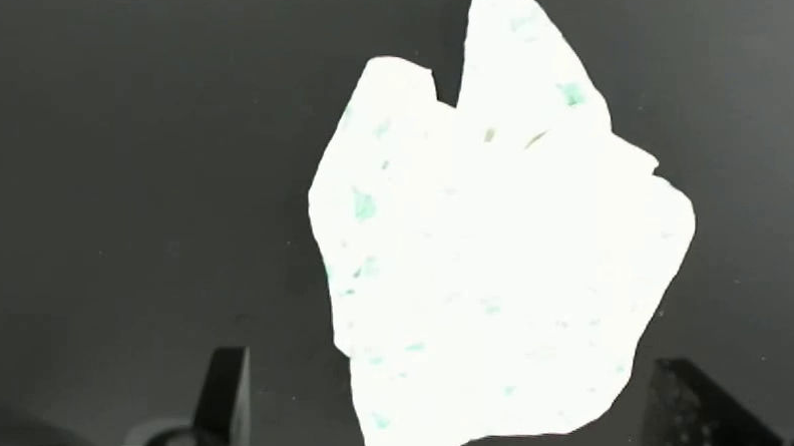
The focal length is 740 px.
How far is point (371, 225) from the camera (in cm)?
33.8
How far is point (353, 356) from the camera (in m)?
0.34
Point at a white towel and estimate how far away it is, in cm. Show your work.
Position in the image: (498, 260)
Opposite edges: (349, 101), (594, 420)
Size in the image = √((594 - 349)² + (420 - 101)²) = 402 px
Real size ≈ 18.9 cm
Depth = focal length × real size / size in the image = 740 × 18.9 / 402 = 34.8 cm
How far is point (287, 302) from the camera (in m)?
0.38
